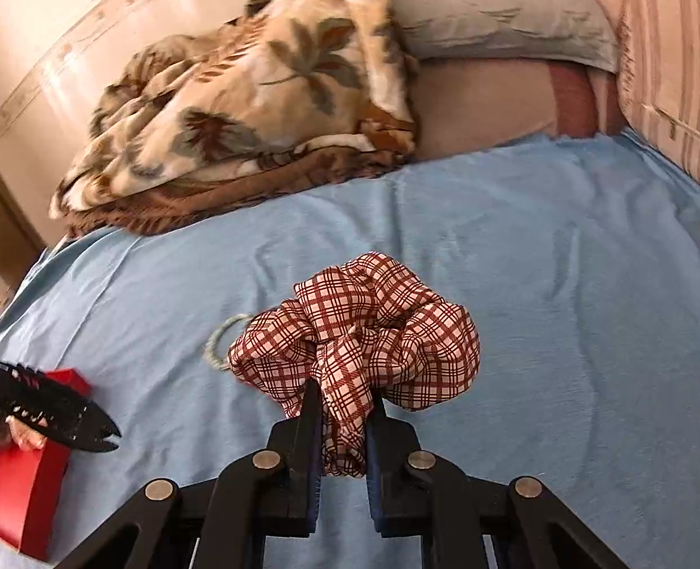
point x=423, y=172/point x=191, y=477 farther from lens:
point x=423, y=172
depth diff point x=534, y=200 - point x=316, y=442:
27.7 centimetres
distance camera to point x=214, y=155:
47.0 centimetres
